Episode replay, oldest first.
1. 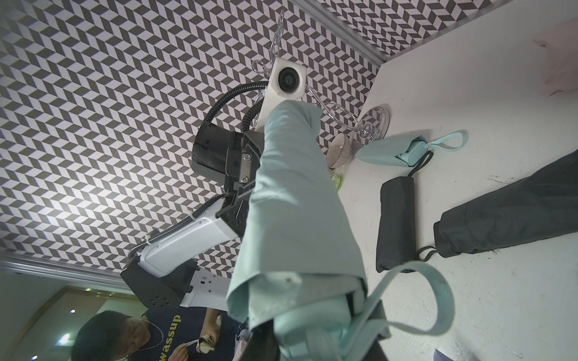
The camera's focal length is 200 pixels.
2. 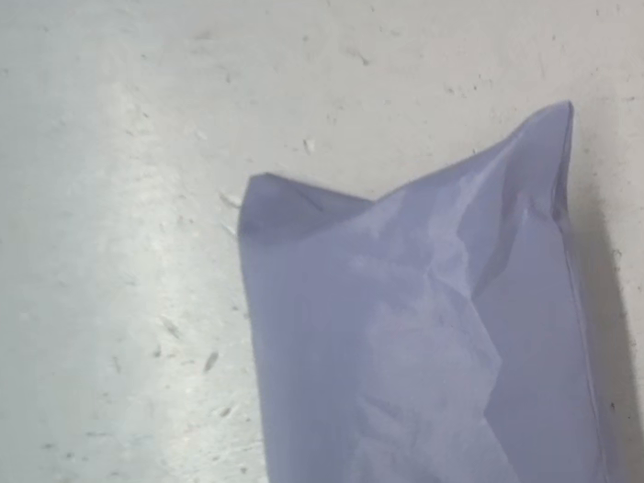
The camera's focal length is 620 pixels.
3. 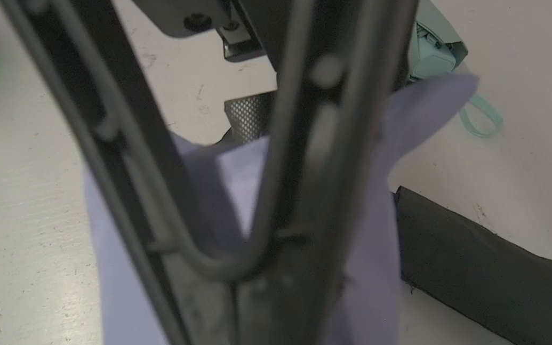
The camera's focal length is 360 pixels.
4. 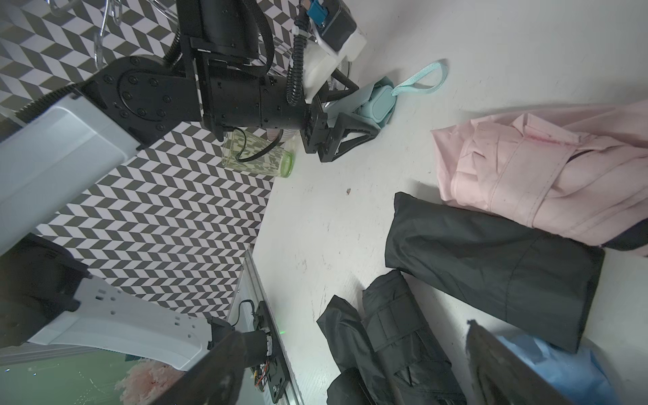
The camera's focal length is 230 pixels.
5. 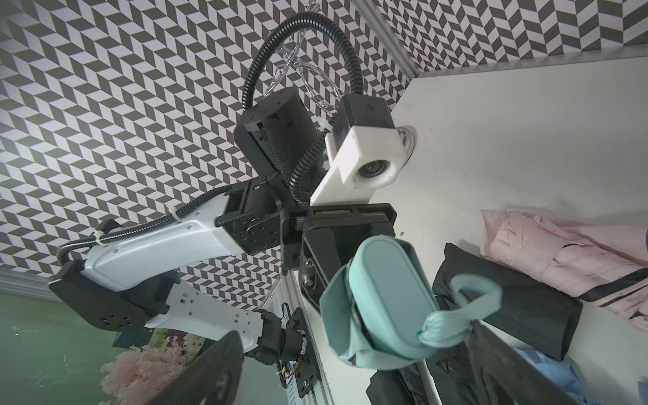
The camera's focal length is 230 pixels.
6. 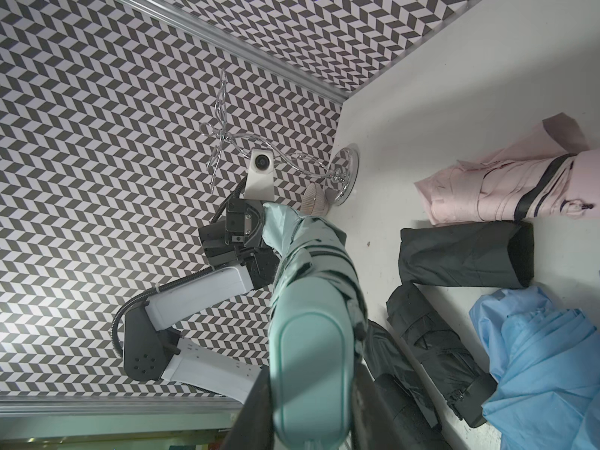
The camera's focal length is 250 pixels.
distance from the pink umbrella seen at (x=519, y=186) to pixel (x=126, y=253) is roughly 80 cm
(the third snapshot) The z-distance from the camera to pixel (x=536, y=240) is 34 cm.
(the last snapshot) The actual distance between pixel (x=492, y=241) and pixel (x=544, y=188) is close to 6 cm.
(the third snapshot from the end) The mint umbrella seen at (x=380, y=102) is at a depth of 30 cm.
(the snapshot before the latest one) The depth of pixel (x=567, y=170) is 31 cm.
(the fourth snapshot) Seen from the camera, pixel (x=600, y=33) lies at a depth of 17 cm.
